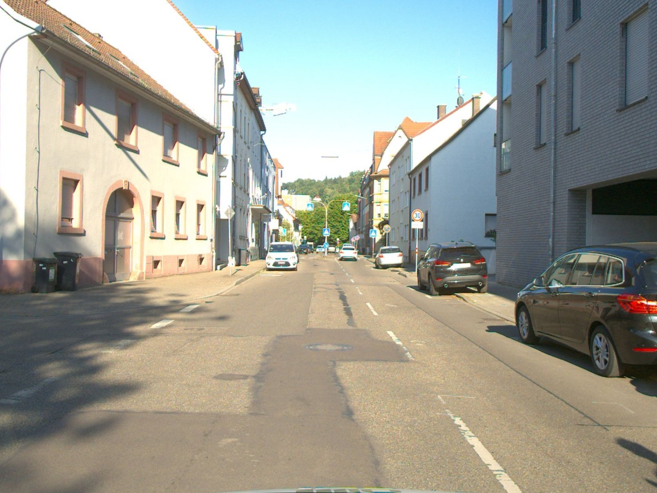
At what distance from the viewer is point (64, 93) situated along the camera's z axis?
19309 millimetres

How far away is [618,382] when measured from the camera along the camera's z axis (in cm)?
804

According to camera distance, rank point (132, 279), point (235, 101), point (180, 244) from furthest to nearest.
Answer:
1. point (235, 101)
2. point (180, 244)
3. point (132, 279)

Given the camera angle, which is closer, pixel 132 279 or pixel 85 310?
pixel 85 310

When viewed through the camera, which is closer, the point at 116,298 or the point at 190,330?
the point at 190,330

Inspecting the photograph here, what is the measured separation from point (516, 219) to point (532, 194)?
1.85 m

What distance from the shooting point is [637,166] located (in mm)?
15090

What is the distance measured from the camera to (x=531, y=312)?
36.9 ft

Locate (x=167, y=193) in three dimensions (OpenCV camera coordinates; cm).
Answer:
(-666, -207, 2721)

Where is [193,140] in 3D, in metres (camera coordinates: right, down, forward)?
(-6.18, -4.61, 30.10)

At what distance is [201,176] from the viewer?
103 feet

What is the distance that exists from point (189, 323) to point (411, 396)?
6.93 metres

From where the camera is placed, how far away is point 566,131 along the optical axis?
19.4 metres

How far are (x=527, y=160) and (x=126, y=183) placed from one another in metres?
14.0

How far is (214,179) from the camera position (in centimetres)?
3301

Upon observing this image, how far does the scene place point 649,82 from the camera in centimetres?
1465

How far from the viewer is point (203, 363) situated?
8.51 meters

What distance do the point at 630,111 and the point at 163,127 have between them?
58.3 ft

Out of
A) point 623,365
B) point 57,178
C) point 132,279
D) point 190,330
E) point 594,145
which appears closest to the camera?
point 623,365

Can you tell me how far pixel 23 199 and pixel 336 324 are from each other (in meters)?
9.76

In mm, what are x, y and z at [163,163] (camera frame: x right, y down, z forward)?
(-6694, -3210, 26684)

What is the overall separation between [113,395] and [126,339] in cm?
411

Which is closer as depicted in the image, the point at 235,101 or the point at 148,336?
the point at 148,336
